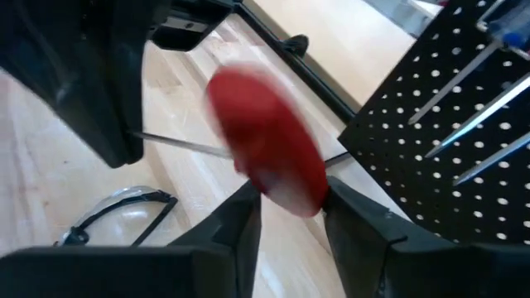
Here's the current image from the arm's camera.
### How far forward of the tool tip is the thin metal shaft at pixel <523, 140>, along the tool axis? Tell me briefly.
About 12.1 cm.

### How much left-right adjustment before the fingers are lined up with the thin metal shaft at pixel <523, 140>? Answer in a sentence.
It comes to 21.3 cm right.

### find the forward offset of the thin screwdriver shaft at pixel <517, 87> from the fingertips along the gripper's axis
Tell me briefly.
Something like 12.7 cm.

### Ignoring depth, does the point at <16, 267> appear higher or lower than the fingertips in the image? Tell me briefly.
In the image, the point at <16, 267> appears lower than the fingertips.

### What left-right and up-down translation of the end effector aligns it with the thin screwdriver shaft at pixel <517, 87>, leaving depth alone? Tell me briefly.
Just 19.8 cm right and 2.5 cm up.

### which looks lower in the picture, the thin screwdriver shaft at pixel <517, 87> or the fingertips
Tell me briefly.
The fingertips are lower in the picture.

